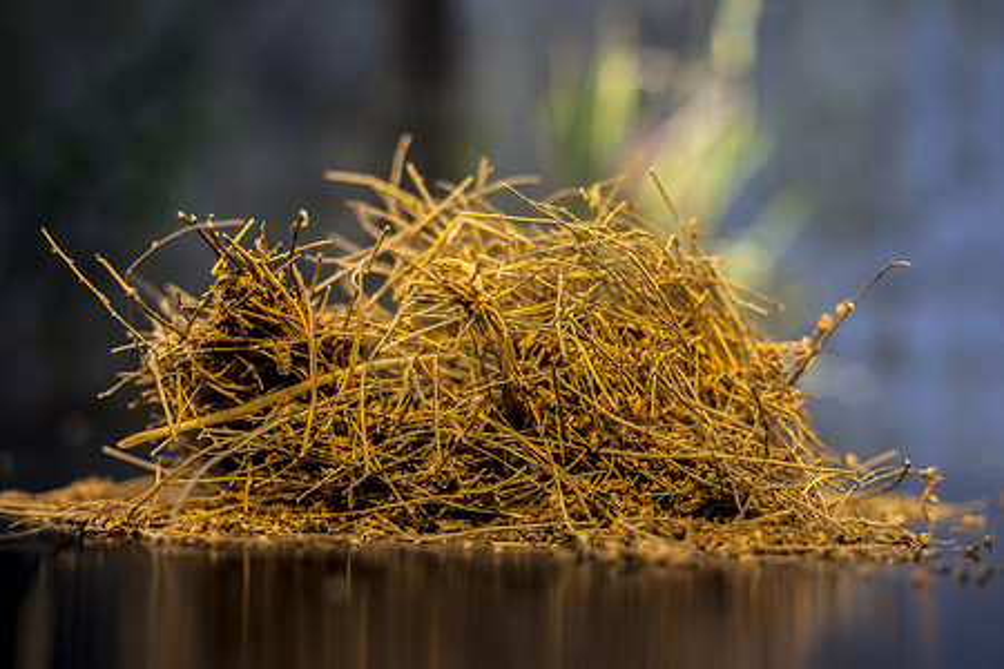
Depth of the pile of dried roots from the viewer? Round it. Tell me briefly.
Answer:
Roughly 12 inches.
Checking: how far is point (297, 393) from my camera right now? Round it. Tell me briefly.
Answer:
Approximately 12 inches.
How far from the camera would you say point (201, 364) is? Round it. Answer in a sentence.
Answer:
That's 12 inches.
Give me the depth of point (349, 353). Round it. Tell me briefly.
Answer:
Looks like 13 inches.
